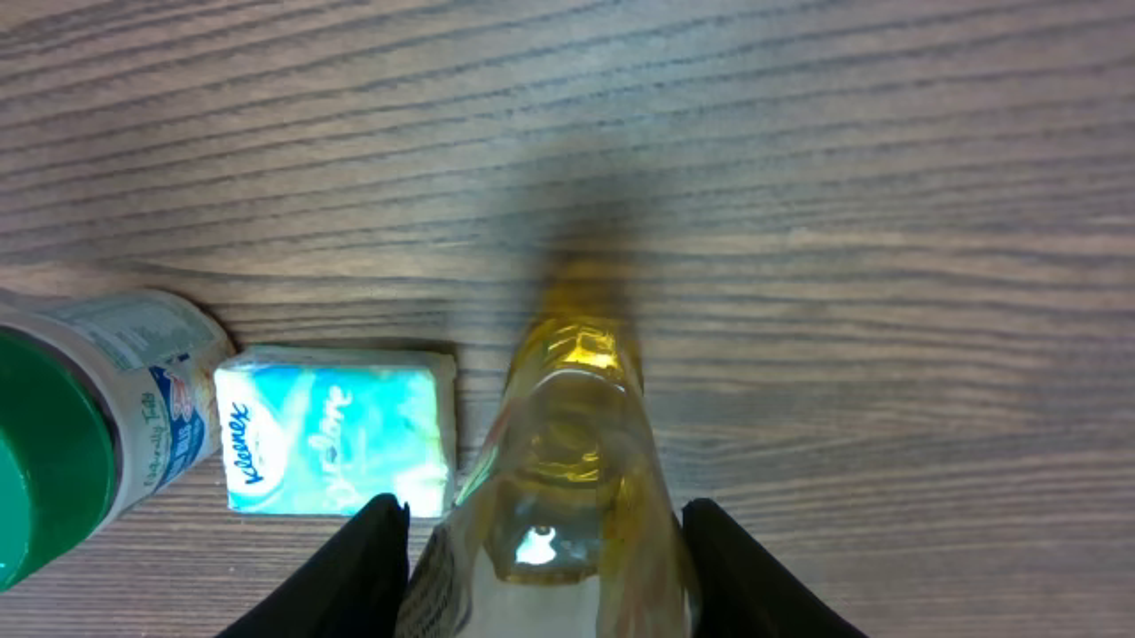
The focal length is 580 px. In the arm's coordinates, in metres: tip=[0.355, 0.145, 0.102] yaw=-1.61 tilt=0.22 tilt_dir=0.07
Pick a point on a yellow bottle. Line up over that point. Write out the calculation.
Yellow bottle: pixel (554, 560)
Going straight down, the gripper lands at: (561, 527)
Offset right in the picture ~ -0.001 m
Offset up in the picture ~ 0.000 m
Picture right, in the arm's axes = (cos(yaw), sin(yaw)) = (cos(-1.61), sin(-1.61)) = (-0.039, -0.999)
Picture up, in the arm's axes = (-sin(yaw), cos(yaw)) = (0.999, -0.039)
Move = offset right * picture right + offset up * picture up = -0.001 * (-0.039, -0.999) + 0.000 * (0.999, -0.039) = (0.000, 0.001) m
Target = tip + move = (0.355, 0.145) + (0.000, 0.001) = (0.355, 0.146) m
Distance to move = sqrt(0.000**2 + 0.001**2) = 0.001 m
Lined up before moving (within 0.02 m)? 0.001 < 0.02, so yes
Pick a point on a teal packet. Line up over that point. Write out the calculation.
Teal packet: pixel (337, 415)
Going straight down, the gripper lands at: (561, 527)
Offset right in the picture ~ -0.072 m
Offset up in the picture ~ -0.015 m (as if seen from straight overhead; perspective puts the point's pixel above the landing spot)
Picture right, in the arm's axes = (cos(yaw), sin(yaw)) = (cos(-1.61), sin(-1.61)) = (-0.039, -0.999)
Picture up, in the arm's axes = (-sin(yaw), cos(yaw)) = (0.999, -0.039)
Move = offset right * picture right + offset up * picture up = -0.072 * (-0.039, -0.999) + (-0.015) * (0.999, -0.039) = (-0.012, 0.073) m
Target = tip + move = (0.355, 0.145) + (-0.012, 0.073) = (0.343, 0.218) m
Distance to move = sqrt((-0.012)**2 + 0.073**2) = 0.074 m
Lined up before moving (within 0.02 m)? 0.074 >= 0.02, so no
